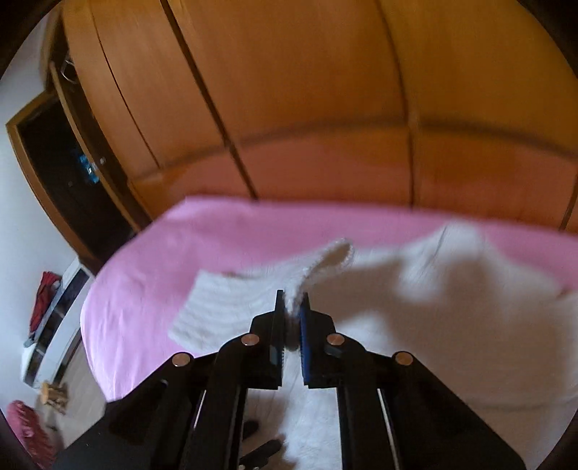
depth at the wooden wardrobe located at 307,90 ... 31.6 centimeters.
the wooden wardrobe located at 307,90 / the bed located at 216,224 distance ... 34.2 centimeters.
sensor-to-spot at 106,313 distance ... 34.8 centimeters.
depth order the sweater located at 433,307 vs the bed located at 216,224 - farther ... The bed.
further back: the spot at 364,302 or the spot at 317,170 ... The spot at 317,170.
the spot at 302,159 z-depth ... 42.8 centimeters.
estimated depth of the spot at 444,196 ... 32.8 centimeters.
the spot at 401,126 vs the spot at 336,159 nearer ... The spot at 401,126.
